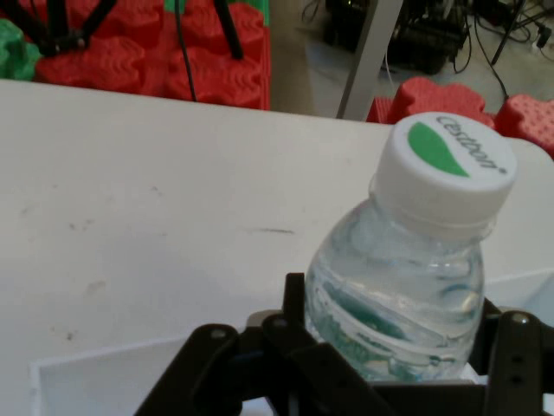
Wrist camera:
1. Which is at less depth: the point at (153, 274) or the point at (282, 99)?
The point at (153, 274)
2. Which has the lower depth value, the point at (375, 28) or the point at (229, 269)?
The point at (229, 269)
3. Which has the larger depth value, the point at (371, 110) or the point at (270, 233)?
The point at (371, 110)
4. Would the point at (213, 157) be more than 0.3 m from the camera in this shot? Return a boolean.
True
